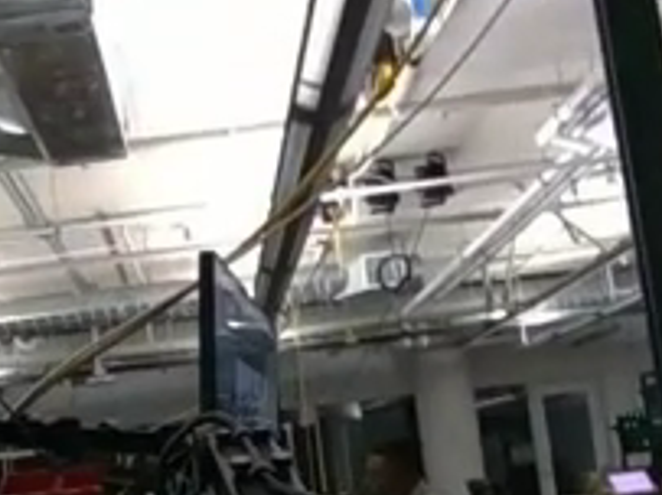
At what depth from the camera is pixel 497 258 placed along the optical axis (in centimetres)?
607.0

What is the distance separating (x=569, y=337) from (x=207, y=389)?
5141 millimetres

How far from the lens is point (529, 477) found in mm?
5824

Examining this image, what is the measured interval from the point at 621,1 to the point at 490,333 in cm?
521.1

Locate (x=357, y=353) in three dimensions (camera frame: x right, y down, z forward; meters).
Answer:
(0.119, 0.581, 5.870)

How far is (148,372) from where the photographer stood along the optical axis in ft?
19.12

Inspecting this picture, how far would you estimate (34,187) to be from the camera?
4.94 meters

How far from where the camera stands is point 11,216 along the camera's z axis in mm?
5231

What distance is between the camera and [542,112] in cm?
523.0

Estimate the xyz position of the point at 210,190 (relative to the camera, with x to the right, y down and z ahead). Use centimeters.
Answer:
(-61.5, -28.0, 532.4)

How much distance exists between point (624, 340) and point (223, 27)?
3.22 meters

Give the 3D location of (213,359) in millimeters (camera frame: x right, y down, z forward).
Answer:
(-128, 120, 1133)

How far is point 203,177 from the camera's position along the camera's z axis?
5160mm

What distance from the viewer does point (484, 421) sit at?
5890mm

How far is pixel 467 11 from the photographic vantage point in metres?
4.18
